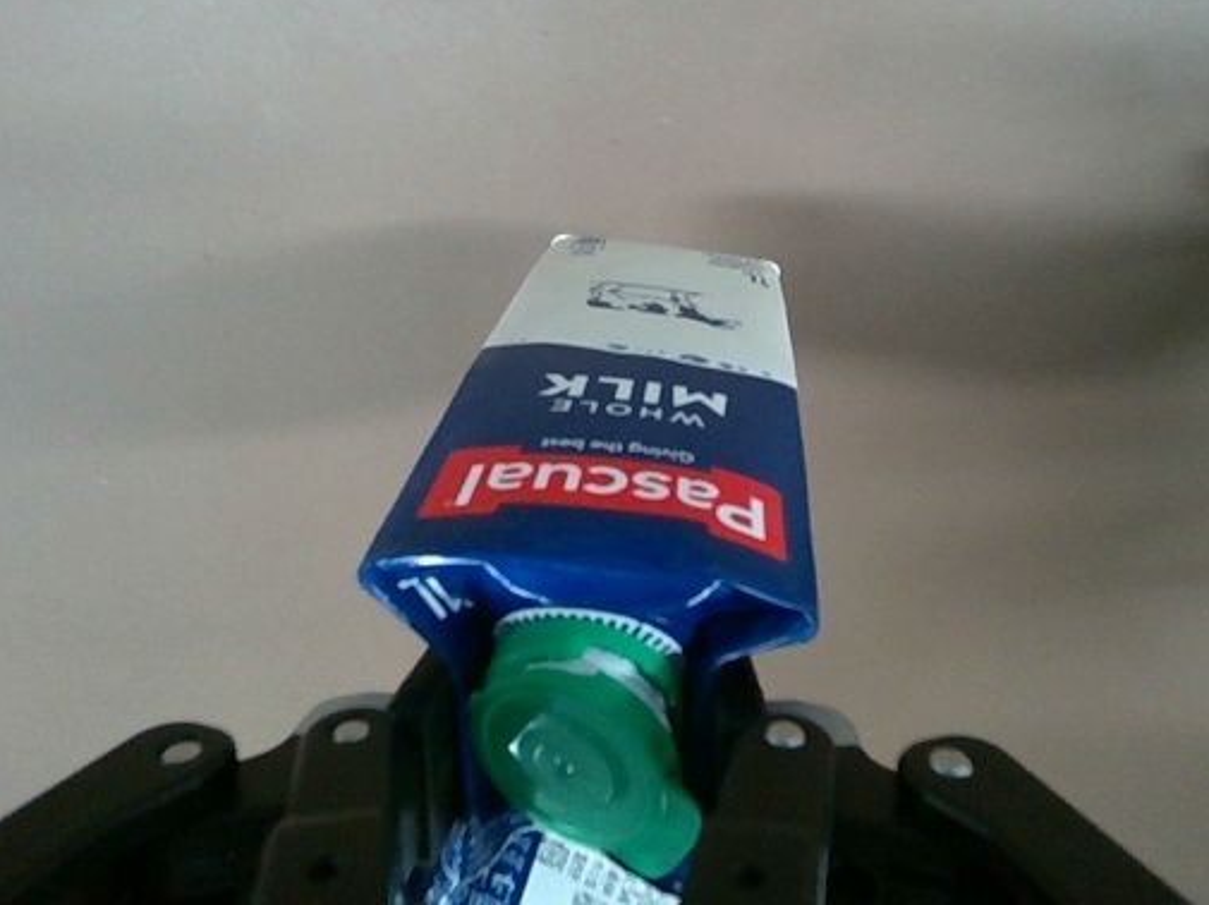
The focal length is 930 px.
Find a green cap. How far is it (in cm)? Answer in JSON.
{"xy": [582, 683], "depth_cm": 12.7}
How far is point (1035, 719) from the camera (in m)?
0.544
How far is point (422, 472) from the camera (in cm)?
15.4
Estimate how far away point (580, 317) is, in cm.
21.7
